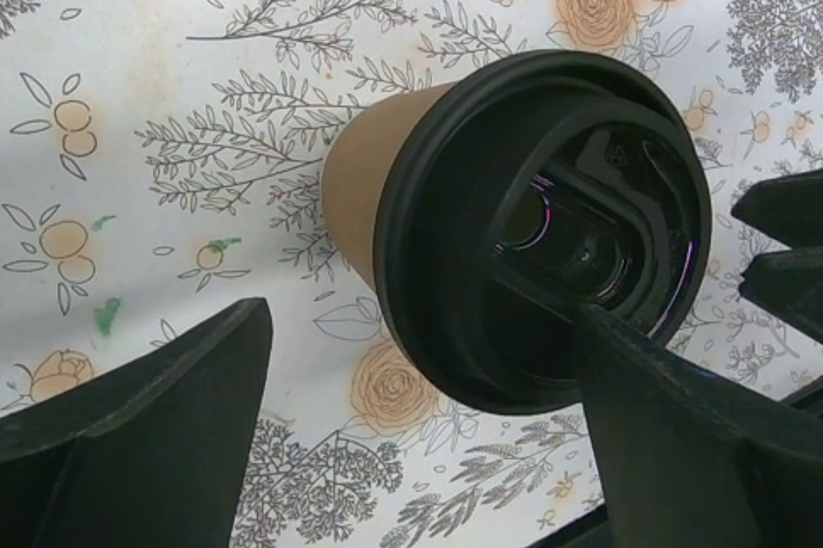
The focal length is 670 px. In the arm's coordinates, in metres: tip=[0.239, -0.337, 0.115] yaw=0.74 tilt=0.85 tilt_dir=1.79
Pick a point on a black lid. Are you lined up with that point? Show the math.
Black lid: at (546, 194)
Where the gripper would land if lowered vertically: (419, 320)
Error right in the picture ≈ 0.026 m
Error up in the picture ≈ 0.028 m
Picture right, in the arm's axes = (cos(yaw), sin(yaw)) = (cos(0.74), sin(0.74)) = (0.738, 0.674)
Picture up, in the arm's axes = (-sin(yaw), cos(yaw)) = (-0.674, 0.738)
Move = error right × picture right + error up × picture up = 0.026 × (0.738, 0.674) + 0.028 × (-0.674, 0.738) = (0.000, 0.038) m
Target = tip + move = (0.239, -0.337) + (0.000, 0.038) = (0.239, -0.299) m
Length of the move = √(0.000² + 0.038²) = 0.038 m
Lined up (within 0.02 m)? 0.038 ≥ 0.02, so no
